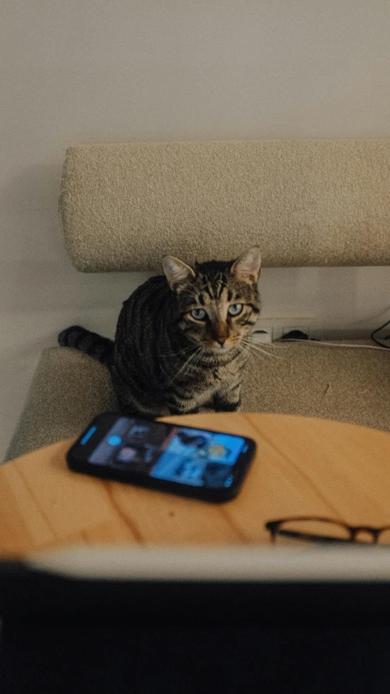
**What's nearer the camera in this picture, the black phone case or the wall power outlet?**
black phone case

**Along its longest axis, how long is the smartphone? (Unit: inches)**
6

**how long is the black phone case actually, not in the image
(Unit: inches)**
5

